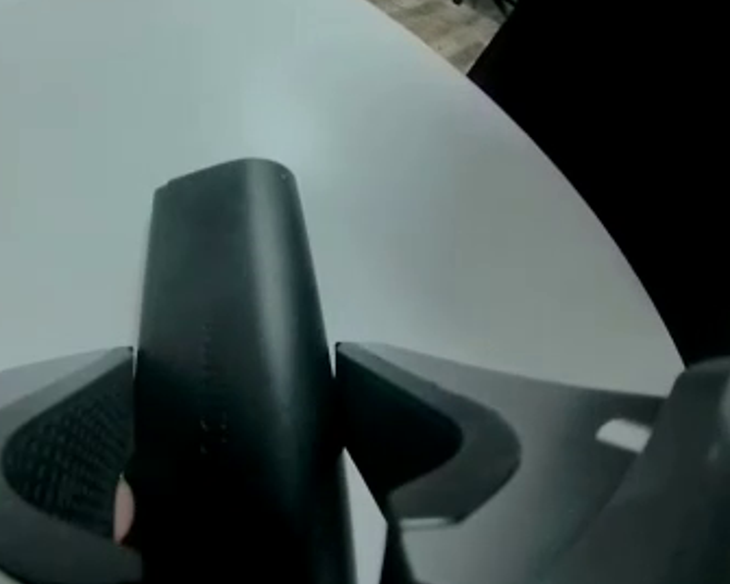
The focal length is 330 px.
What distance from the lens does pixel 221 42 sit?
160mm

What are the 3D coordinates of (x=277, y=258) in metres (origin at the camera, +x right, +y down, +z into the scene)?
(-0.031, -0.012, 0.117)

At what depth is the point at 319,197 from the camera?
0.16 meters

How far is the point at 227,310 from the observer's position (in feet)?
0.35

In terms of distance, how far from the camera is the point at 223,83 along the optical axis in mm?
155

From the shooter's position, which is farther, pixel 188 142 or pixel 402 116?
pixel 402 116

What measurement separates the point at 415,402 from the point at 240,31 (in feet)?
0.79

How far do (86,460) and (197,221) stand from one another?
0.297 ft

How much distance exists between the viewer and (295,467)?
109 mm

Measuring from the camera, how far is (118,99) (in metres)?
0.13

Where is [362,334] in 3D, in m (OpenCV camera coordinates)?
(-0.001, 0.019, 0.158)

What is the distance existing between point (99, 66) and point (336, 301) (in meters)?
0.21

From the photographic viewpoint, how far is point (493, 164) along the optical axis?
21.6 centimetres

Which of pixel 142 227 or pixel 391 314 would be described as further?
pixel 391 314

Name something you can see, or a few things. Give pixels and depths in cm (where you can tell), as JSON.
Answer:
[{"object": "glasses case", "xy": [229, 293]}, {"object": "white table", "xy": [94, 33], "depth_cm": 12.3}]

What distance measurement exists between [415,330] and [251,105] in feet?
0.49

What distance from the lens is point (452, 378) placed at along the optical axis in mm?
99
